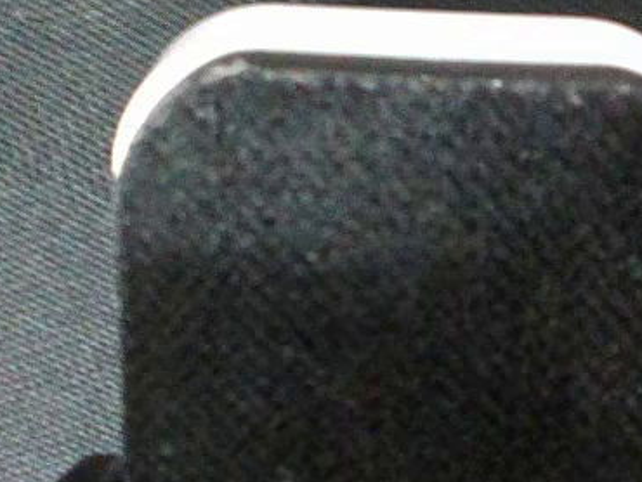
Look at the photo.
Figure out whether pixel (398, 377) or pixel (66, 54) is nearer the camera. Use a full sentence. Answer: Looking at pixel (66, 54) and pixel (398, 377), what sits nearer the lens is pixel (398, 377).
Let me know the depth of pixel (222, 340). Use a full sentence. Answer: In camera coordinates, pixel (222, 340) has a depth of 9.5 cm.
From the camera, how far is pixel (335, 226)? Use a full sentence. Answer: From the viewpoint of this photo, pixel (335, 226) is 9.2 cm away.
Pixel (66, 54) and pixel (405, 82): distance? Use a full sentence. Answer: The real-world distance between pixel (66, 54) and pixel (405, 82) is approximately 9.4 cm.
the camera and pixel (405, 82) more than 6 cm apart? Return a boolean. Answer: True
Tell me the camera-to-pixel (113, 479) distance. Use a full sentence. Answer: The camera sees pixel (113, 479) at a depth of 10.5 cm.
